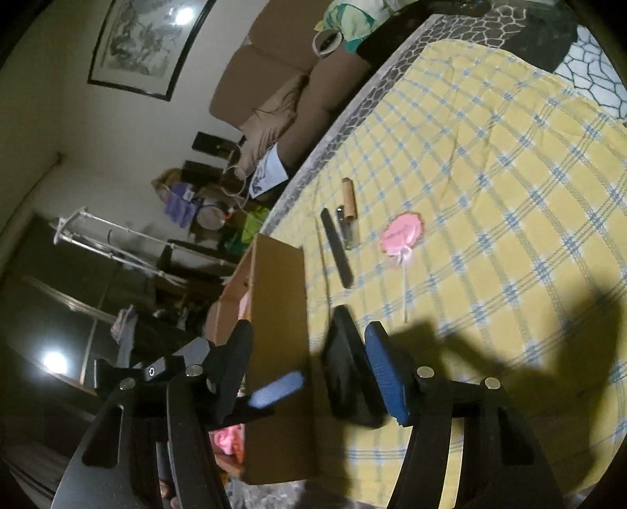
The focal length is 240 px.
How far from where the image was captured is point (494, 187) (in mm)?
146

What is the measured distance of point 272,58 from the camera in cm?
105.1

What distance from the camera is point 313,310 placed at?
332 mm

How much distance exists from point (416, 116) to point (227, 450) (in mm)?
574

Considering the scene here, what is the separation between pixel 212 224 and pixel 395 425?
1842mm

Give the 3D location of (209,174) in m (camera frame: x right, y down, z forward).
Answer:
(-0.792, -0.688, 1.739)

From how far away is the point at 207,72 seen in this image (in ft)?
3.96

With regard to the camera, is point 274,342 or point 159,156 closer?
point 274,342

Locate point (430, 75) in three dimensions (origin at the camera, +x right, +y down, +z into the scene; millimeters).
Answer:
(174, -262, 234)

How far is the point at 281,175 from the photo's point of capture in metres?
1.07

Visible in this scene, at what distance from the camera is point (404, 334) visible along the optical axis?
19.3 centimetres

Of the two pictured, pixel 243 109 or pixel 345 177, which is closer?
pixel 345 177

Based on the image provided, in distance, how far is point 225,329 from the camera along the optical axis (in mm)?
485

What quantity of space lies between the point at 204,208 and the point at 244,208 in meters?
0.51

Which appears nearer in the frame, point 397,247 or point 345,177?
point 397,247

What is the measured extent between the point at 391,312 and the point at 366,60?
89.8 centimetres

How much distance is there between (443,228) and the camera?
18.7cm
